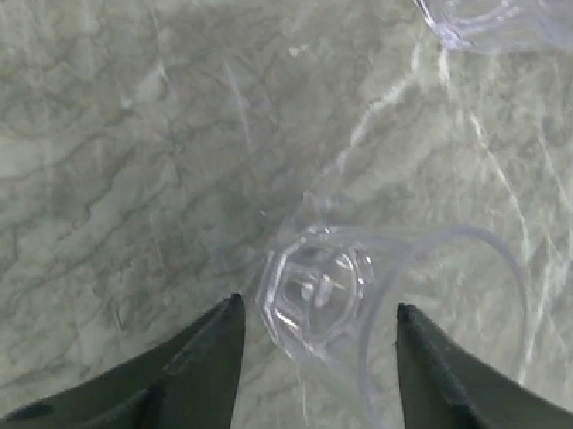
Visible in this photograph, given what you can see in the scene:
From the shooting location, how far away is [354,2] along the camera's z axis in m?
0.20

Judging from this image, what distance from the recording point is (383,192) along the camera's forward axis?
0.22 m

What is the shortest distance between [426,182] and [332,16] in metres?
0.08

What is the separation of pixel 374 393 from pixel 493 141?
0.12 meters

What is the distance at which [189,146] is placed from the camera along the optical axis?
177 mm

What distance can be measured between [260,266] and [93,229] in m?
0.06

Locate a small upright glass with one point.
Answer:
(336, 299)

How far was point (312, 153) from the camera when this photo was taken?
19.9 cm

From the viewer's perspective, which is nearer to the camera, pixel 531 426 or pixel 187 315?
pixel 531 426

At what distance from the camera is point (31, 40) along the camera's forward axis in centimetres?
15.4

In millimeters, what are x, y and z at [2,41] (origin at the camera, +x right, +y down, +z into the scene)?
(-72, -44, 151)

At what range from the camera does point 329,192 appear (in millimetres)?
205

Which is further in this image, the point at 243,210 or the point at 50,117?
the point at 243,210

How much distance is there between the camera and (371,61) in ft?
0.68

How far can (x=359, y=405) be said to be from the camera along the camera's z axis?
22.2 centimetres

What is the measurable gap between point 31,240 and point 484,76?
0.625 feet

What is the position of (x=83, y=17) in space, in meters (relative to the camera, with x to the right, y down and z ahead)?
(-0.055, -0.053, 0.159)

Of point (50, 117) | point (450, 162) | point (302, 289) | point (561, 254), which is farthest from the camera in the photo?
point (561, 254)
